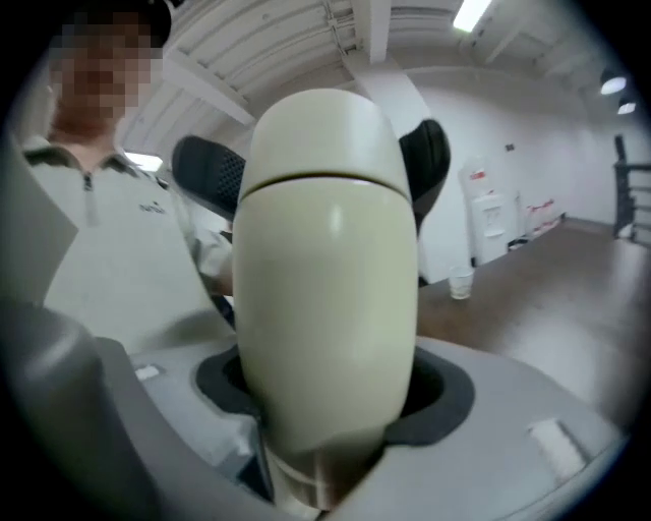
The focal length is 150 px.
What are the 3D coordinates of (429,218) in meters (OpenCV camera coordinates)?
(1.027, -0.394, 1.381)

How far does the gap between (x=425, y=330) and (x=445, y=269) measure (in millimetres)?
1521

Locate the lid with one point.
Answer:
[321, 132]

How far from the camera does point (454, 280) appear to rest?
40.7 centimetres

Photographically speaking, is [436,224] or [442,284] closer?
[442,284]

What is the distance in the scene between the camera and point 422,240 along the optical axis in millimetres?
1454

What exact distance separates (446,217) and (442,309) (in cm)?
139.9

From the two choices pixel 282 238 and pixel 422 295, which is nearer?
pixel 282 238

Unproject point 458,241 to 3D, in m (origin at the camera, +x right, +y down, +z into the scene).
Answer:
(1.423, -0.167, 1.397)

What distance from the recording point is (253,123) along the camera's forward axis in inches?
57.09

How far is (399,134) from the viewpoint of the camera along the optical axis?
1.176 m

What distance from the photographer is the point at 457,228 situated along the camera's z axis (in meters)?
1.365

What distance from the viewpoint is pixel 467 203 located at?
133.1cm

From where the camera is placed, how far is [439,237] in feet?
4.649

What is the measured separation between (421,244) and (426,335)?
1.356 m

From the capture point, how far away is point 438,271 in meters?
1.510

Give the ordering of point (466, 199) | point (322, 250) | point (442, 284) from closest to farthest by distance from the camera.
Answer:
point (322, 250), point (442, 284), point (466, 199)

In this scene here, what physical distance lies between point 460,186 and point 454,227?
1.533 feet
